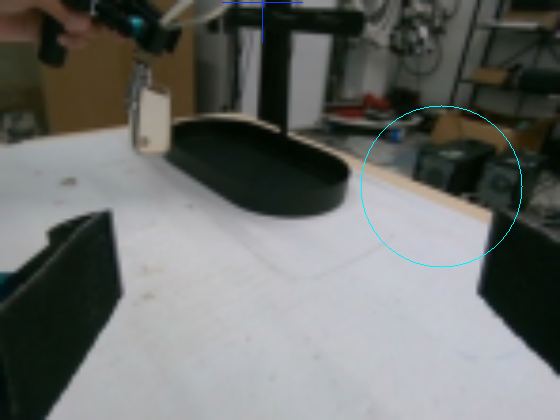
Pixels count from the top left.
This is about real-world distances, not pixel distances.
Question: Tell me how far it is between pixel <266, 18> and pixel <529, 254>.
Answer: 463 millimeters

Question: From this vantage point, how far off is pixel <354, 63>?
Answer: 3046 millimeters

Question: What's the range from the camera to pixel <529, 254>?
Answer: 82 millimeters

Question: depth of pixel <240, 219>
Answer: 387 millimeters

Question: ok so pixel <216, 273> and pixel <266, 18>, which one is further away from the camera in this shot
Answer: pixel <266, 18>

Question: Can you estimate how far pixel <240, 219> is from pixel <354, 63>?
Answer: 2971 millimeters

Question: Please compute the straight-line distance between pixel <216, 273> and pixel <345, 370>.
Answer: 125 millimeters

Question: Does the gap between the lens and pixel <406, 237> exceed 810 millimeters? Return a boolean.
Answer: false

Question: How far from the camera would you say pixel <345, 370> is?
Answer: 233 millimeters

